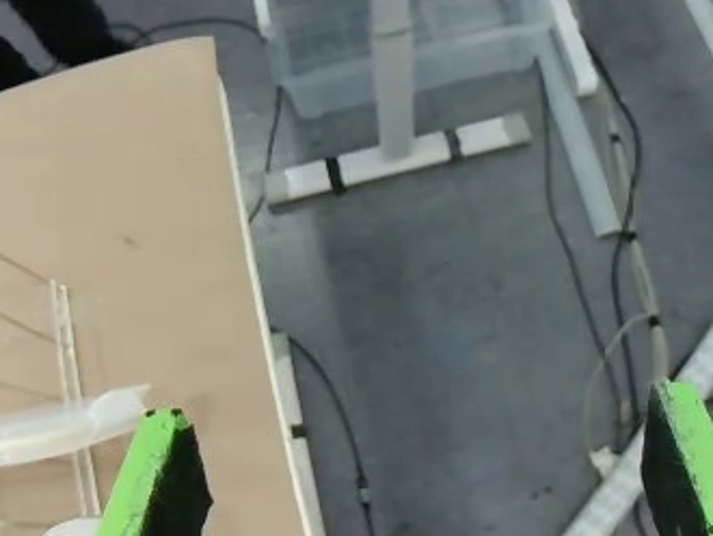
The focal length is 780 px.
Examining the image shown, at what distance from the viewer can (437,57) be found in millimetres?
1445

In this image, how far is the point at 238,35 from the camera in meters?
1.577

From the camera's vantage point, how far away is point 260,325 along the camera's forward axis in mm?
464

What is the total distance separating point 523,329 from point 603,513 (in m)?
0.353

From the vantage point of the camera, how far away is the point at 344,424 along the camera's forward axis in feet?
4.404

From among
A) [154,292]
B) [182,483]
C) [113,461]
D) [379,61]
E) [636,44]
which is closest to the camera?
[182,483]

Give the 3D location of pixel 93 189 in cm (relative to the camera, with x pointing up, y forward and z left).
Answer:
(5.1, 50.1, 17.5)

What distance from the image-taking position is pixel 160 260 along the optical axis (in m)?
0.482

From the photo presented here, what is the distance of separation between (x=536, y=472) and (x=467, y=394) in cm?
18.1

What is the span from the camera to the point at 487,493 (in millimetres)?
1282

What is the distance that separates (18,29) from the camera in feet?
5.301

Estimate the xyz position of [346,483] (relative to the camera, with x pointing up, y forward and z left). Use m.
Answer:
(-0.367, 1.312, 0.021)

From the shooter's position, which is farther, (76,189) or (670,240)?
(670,240)

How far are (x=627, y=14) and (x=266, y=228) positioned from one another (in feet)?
2.918

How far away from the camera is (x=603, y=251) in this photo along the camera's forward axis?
4.582 ft

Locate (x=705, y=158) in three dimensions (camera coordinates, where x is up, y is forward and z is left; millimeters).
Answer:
(216, 1442, -689)

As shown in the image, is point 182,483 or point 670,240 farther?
point 670,240

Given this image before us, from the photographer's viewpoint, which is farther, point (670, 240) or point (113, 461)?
point (670, 240)

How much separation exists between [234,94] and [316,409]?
642mm

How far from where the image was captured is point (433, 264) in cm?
142.0

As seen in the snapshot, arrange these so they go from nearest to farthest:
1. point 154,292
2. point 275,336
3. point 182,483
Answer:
point 182,483, point 154,292, point 275,336

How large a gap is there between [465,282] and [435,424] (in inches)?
10.33

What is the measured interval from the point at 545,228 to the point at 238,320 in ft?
3.445
